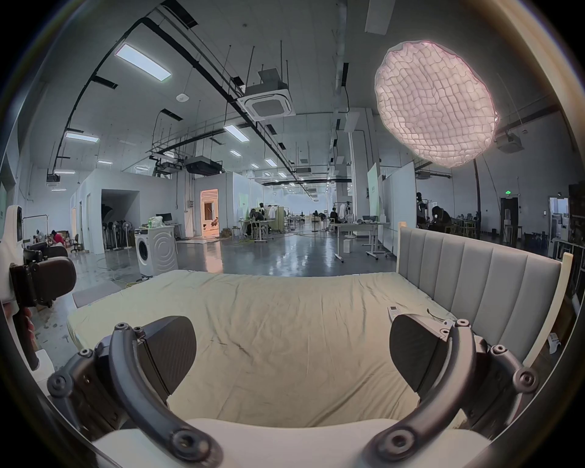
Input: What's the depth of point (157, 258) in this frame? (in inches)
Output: 89.0
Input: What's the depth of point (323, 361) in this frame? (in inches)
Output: 17.5
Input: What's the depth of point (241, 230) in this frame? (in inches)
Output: 267.9
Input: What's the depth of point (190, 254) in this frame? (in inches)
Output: 168.7
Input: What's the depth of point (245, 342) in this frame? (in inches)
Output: 21.3
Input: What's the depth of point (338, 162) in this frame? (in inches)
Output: 279.3
